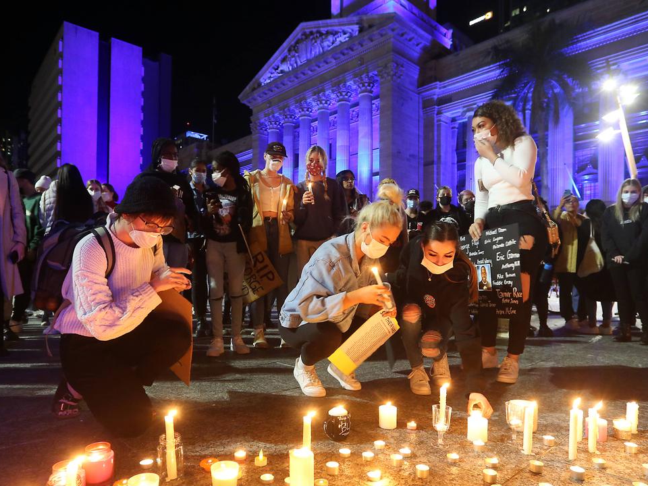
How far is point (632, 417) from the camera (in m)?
2.51
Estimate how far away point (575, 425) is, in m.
2.16
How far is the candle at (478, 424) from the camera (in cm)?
235.0
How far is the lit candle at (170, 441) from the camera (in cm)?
193.2
